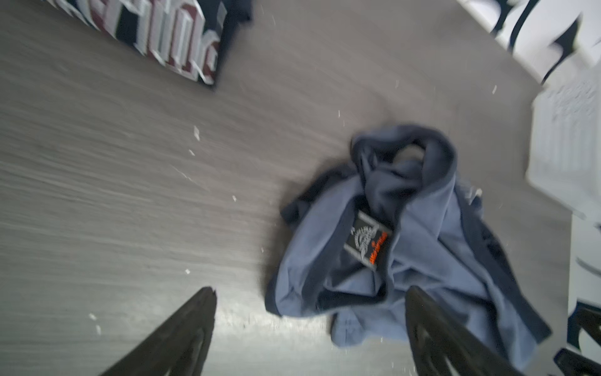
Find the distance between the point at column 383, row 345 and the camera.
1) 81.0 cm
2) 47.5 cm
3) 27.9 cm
3
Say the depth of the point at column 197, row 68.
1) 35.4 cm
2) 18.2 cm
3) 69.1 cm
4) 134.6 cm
2
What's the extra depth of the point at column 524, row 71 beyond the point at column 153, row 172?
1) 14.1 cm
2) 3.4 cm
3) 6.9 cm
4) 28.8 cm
4
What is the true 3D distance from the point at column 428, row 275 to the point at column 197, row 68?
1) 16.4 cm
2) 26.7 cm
2
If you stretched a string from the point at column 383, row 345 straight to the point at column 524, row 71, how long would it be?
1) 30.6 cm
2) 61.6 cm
2
